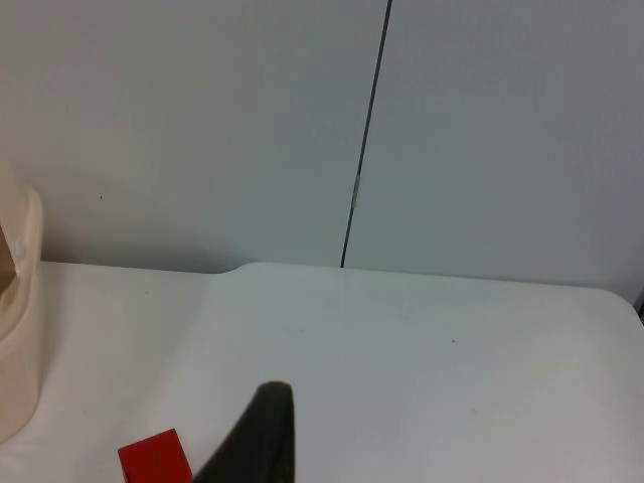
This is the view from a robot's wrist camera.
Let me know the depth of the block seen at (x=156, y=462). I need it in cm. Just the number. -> 49.6
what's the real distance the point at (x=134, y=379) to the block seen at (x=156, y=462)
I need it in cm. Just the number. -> 14.3
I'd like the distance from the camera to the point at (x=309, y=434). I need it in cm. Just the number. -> 59.6
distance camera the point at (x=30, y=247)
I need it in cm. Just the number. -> 54.3
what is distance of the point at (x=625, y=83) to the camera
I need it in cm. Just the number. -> 59.9
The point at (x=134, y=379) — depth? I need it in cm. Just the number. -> 62.1
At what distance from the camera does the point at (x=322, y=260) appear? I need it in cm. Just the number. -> 77.9
